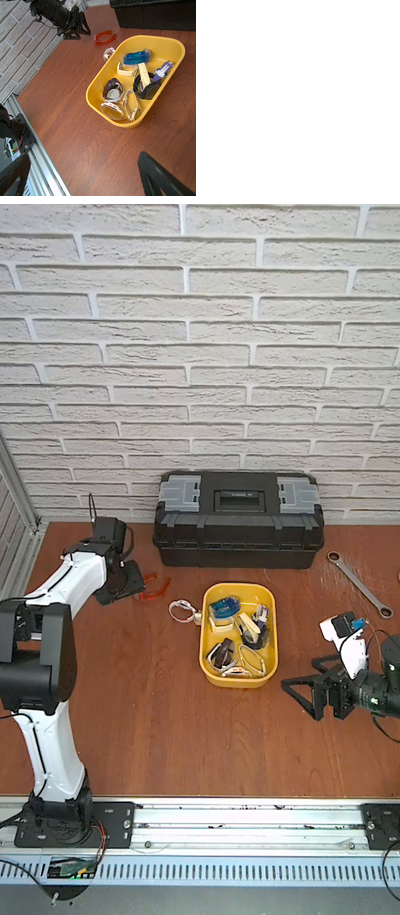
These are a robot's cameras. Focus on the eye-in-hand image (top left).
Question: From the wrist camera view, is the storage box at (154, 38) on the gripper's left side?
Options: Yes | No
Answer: No

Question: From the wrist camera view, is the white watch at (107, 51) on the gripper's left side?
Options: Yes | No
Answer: No

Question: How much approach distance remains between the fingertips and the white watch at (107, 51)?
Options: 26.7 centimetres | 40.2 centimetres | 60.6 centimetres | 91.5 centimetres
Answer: 40.2 centimetres

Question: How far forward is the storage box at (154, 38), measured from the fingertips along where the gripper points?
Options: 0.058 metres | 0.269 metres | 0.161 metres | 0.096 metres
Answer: 0.269 metres

